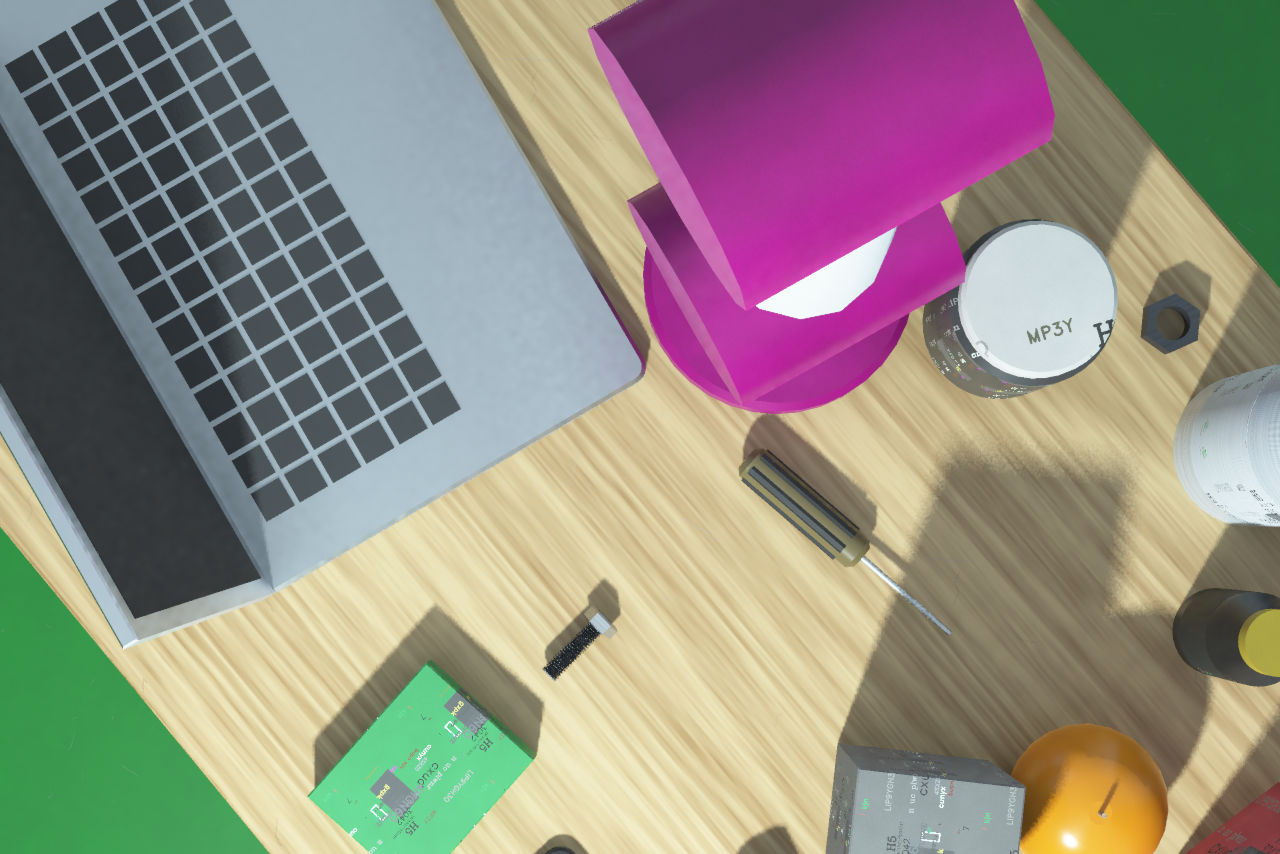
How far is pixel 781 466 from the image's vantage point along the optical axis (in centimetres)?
118.5

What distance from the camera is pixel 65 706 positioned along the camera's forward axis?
204.6 cm

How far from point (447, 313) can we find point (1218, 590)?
0.401 metres

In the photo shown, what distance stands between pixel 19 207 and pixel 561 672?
13.59 inches

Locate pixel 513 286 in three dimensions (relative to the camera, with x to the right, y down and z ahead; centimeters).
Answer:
(-6.3, -7.0, 119.2)

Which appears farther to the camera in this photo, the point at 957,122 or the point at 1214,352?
the point at 1214,352

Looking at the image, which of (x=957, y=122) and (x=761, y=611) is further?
(x=761, y=611)

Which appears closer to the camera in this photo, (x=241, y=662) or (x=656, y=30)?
(x=656, y=30)

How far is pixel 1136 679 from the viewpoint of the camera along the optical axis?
119.4 cm

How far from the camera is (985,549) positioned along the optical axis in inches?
47.12

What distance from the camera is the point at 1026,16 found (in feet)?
3.964

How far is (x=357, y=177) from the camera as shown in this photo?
47.05 inches

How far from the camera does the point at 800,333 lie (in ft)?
3.273

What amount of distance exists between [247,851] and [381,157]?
0.999 metres

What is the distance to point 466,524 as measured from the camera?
3.935 feet

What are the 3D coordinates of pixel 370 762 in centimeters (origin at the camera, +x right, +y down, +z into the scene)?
(-13.1, 16.3, 116.8)

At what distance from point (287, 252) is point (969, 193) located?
342 millimetres
